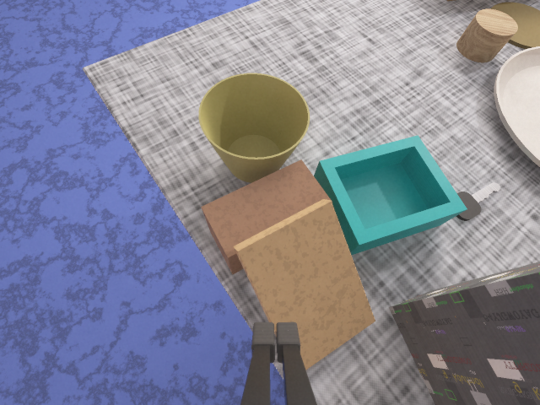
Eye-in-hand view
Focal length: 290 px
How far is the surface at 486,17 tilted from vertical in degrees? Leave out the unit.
90

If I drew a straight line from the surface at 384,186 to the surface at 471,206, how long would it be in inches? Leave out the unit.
3.0

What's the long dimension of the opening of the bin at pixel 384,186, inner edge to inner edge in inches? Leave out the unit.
2.8

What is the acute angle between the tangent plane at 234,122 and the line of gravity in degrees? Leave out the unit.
15

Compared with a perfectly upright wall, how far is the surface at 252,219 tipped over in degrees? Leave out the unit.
90

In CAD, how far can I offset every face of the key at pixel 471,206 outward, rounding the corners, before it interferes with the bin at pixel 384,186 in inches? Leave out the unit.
0.6

